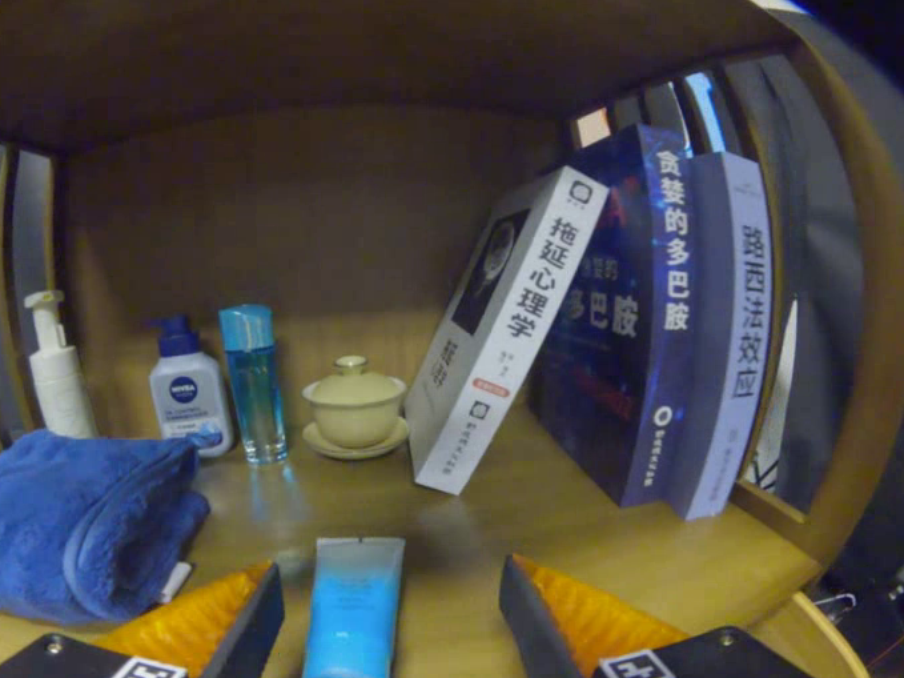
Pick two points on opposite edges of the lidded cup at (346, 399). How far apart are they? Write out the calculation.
Real size ≈ 7.1 cm
Edge pixels: (318, 381), (393, 428)
Size in the image = √((393 - 318)² + (428 - 381)²) = 89 px
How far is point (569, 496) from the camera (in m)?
0.27
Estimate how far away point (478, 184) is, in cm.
36.8
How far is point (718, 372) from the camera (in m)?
0.19
